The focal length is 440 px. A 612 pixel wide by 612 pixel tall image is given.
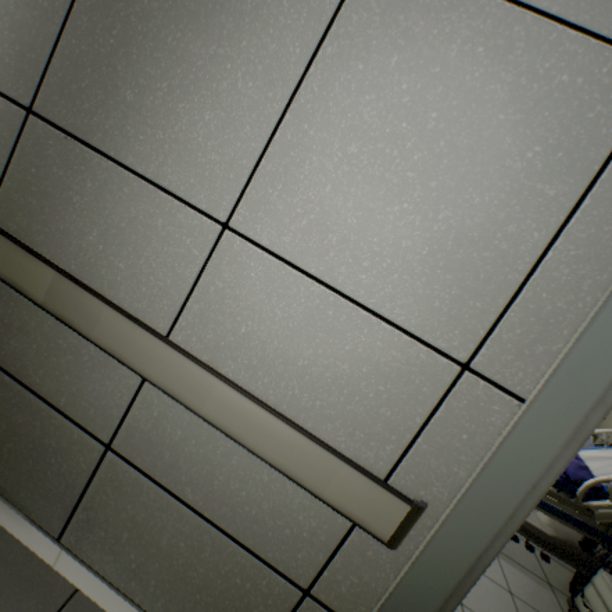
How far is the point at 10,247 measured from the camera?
5.30 ft

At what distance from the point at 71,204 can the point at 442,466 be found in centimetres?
162

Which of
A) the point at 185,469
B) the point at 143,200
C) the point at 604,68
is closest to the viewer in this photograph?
the point at 604,68

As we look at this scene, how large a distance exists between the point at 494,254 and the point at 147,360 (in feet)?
4.01

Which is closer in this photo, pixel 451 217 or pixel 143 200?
pixel 451 217

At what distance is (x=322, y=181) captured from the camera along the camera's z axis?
1.46 metres

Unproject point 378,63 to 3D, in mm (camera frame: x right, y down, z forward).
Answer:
(223, -770, 1374)

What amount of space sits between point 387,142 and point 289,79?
1.27ft

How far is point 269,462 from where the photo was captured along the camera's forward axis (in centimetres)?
158

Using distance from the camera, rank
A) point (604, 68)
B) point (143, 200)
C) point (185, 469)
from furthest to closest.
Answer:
point (185, 469) > point (143, 200) > point (604, 68)

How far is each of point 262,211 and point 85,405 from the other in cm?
106

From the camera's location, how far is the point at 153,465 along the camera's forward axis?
1721mm

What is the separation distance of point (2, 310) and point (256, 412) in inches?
45.2

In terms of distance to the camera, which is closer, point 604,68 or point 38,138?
point 604,68

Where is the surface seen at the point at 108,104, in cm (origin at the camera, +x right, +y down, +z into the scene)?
(-73, -75, 153)

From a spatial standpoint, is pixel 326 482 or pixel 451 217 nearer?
pixel 451 217

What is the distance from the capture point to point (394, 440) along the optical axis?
156cm

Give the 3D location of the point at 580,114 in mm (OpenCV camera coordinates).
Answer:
(782, -557, 1322)

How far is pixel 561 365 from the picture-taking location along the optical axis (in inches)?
55.5

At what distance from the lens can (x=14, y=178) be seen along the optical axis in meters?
1.63

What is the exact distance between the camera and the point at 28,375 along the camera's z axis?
5.76 ft

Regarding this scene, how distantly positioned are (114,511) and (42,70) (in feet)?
5.75

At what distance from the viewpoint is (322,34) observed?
4.54 feet
